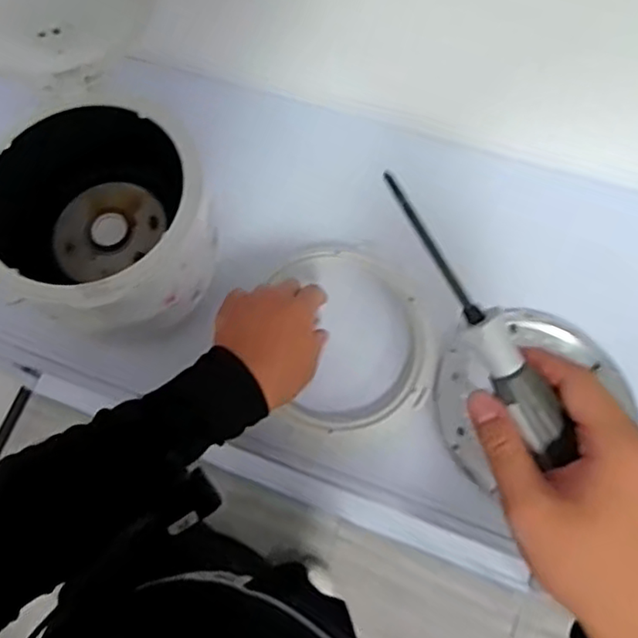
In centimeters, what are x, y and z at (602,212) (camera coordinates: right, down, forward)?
(34.2, -14.1, 77.3)

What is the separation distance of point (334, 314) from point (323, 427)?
0.117 metres

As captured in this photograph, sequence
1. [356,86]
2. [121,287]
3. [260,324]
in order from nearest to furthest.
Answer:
[121,287] → [260,324] → [356,86]

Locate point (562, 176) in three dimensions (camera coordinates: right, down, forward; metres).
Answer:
(0.304, -0.189, 0.779)

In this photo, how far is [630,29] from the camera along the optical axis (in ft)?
2.286

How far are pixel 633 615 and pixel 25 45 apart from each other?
56.0 cm

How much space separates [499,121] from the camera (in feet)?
2.551

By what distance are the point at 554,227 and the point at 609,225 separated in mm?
60

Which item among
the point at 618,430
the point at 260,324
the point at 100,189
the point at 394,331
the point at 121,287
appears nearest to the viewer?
the point at 618,430

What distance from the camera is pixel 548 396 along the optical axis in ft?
1.188

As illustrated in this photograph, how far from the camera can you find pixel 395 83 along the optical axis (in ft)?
2.517

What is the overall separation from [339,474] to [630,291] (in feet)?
2.225

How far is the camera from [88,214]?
580mm

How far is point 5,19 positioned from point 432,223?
58.3 centimetres

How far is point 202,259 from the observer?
0.550 m

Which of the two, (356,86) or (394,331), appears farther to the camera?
(356,86)

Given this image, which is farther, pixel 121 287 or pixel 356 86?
pixel 356 86

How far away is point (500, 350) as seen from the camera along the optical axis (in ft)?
1.173

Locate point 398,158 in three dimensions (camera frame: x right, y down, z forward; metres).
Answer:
(0.105, -0.222, 0.800)

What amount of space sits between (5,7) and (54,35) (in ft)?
0.145

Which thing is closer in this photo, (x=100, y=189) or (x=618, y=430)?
(x=618, y=430)

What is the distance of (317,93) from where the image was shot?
0.761m

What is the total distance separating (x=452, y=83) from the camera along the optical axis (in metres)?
0.764
